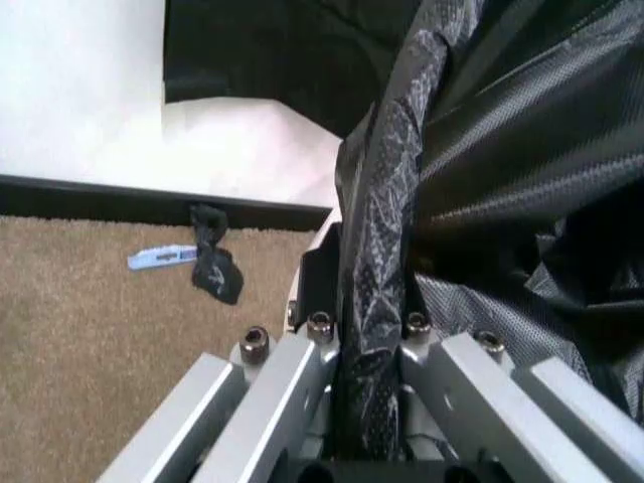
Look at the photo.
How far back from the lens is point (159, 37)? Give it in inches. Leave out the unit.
14.7
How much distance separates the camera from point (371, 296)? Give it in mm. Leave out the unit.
89
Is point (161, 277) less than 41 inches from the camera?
Yes
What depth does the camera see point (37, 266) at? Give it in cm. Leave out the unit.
41.6
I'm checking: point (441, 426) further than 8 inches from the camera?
No
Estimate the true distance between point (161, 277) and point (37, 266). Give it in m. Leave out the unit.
0.147
